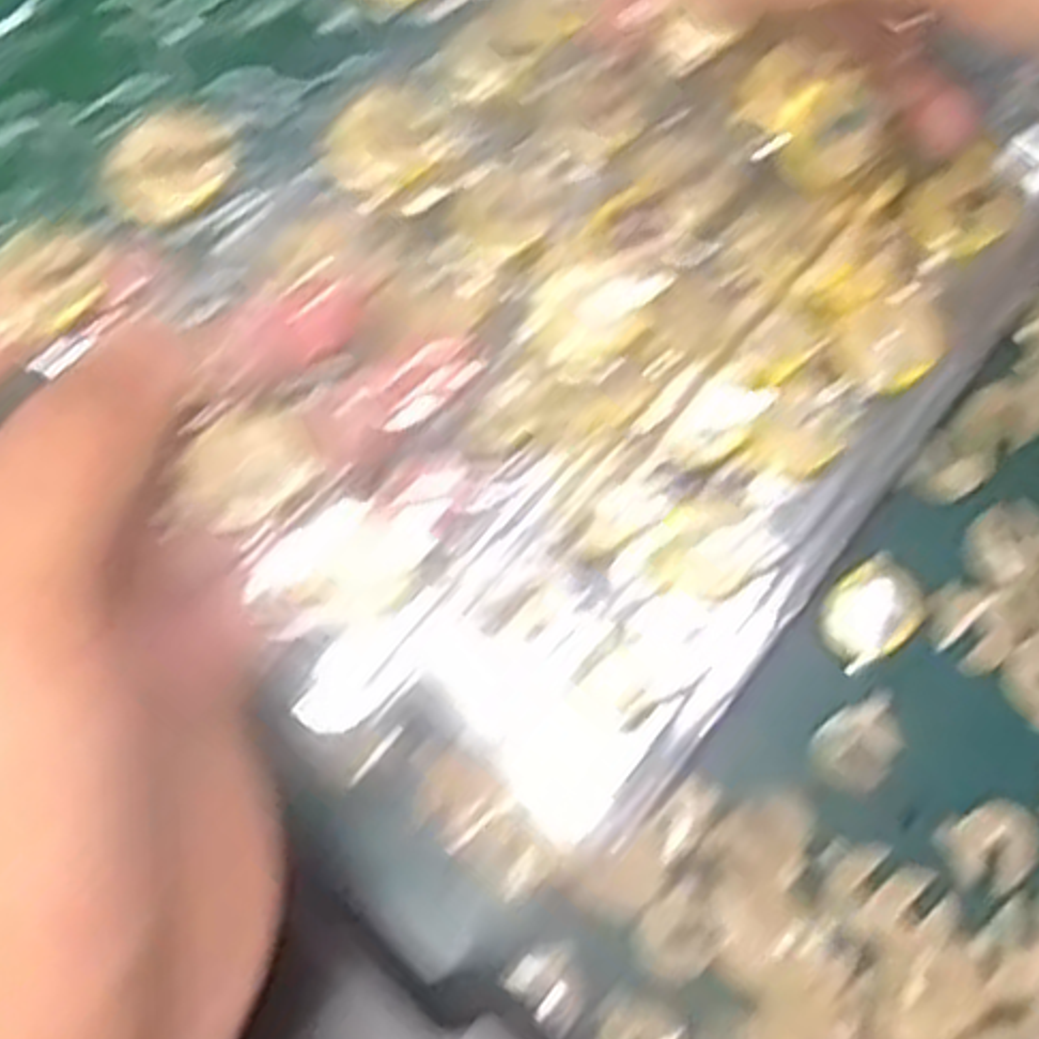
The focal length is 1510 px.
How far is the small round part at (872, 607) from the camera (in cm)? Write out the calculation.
Endpoints: (826, 647), (913, 578)
Actual span ≈ 2.6 cm
Apparent span = √((913 − 826)² + (647 − 578)²) = 111 px
Distance from the camera = focal length × actual span / apparent span = 1510 × 2.6 / 111 = 35.4 cm
